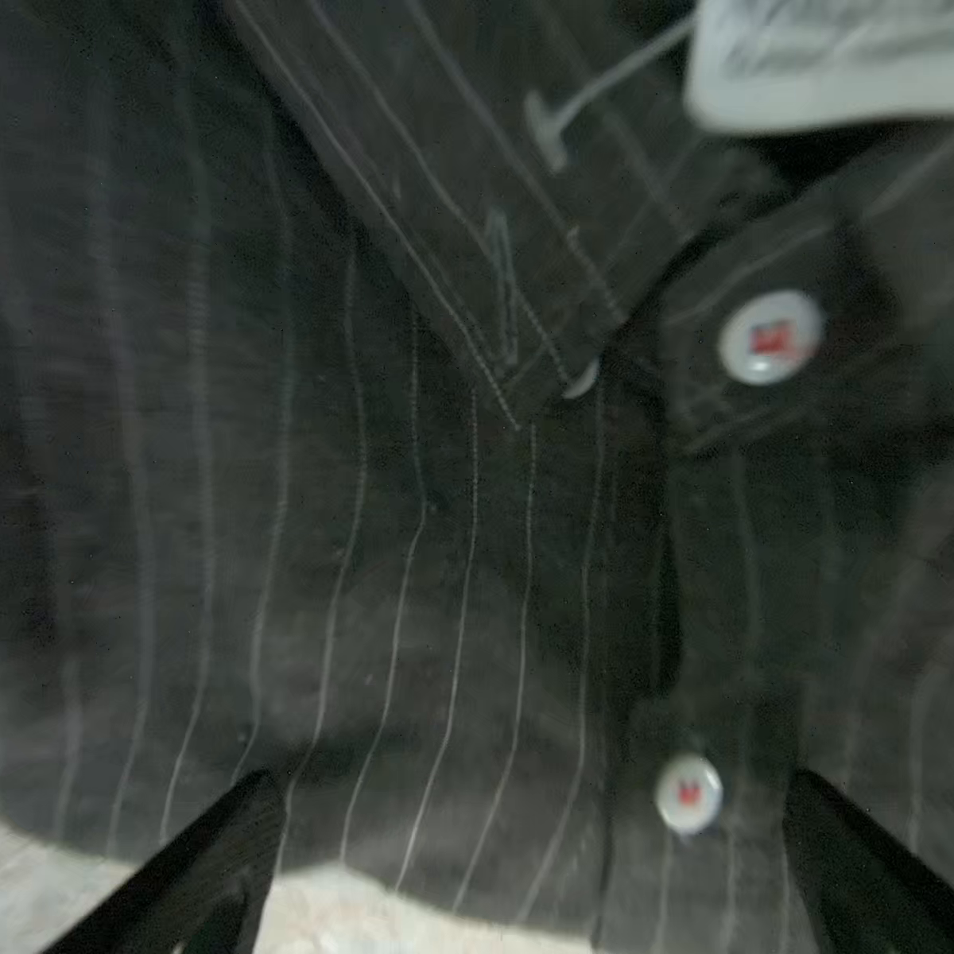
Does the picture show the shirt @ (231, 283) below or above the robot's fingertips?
above
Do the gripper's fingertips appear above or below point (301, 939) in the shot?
above
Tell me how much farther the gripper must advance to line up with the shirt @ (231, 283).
roughly 2.7 cm
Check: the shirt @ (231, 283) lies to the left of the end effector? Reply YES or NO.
YES
